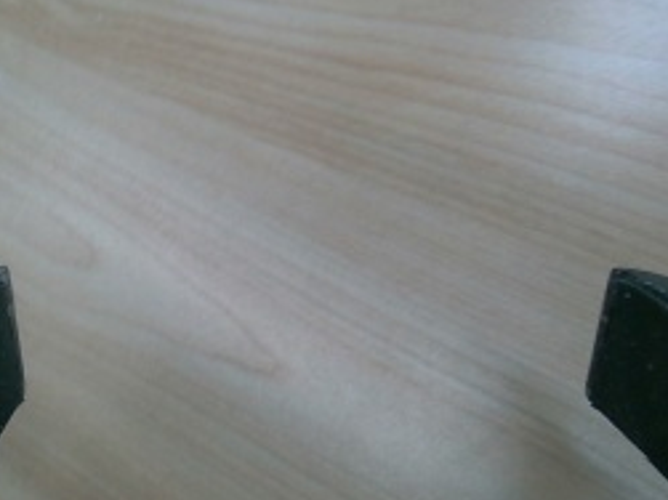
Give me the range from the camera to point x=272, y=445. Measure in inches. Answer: 4 inches.
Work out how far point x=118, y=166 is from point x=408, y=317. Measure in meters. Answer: 0.08 meters.
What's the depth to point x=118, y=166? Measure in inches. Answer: 5 inches.
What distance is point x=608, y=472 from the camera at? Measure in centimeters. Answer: 11 centimeters.
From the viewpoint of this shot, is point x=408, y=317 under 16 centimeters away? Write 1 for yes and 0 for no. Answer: 1
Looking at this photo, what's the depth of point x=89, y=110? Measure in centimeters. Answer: 15 centimeters.
